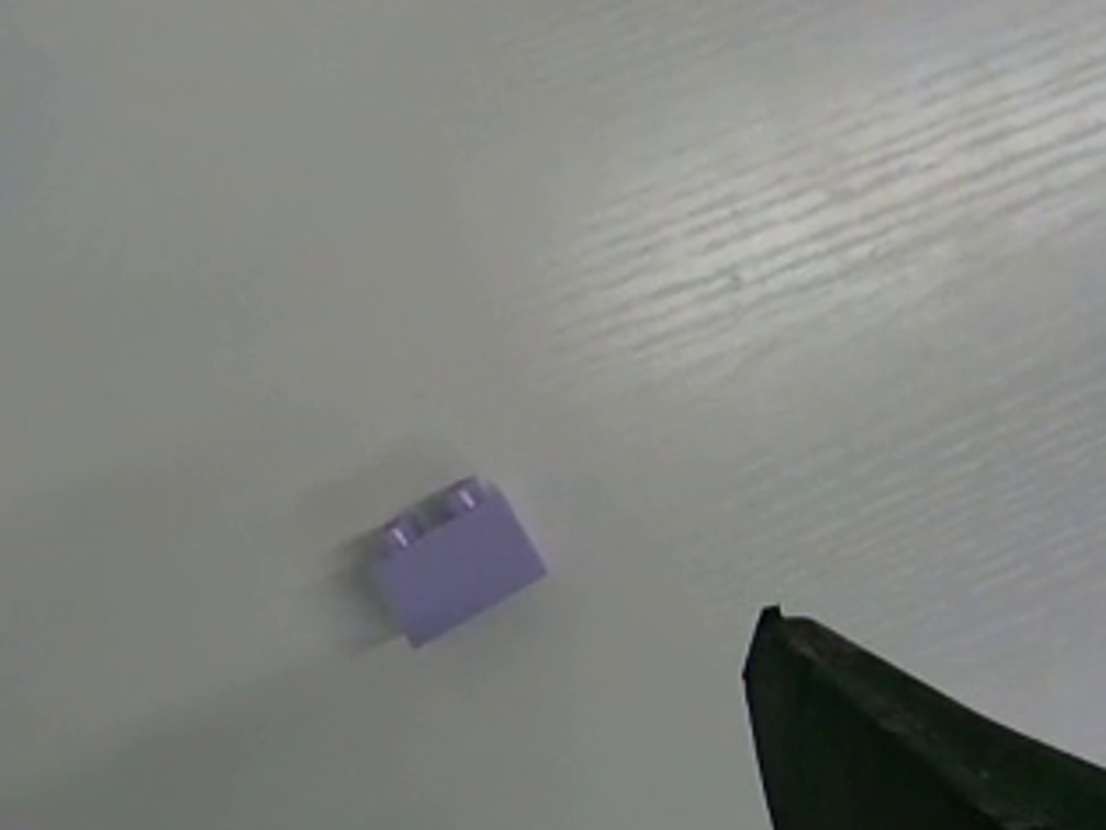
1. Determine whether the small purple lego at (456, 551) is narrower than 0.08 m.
Yes.
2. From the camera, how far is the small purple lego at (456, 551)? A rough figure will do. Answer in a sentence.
The camera sees the small purple lego at (456, 551) at a depth of 0.28 m.
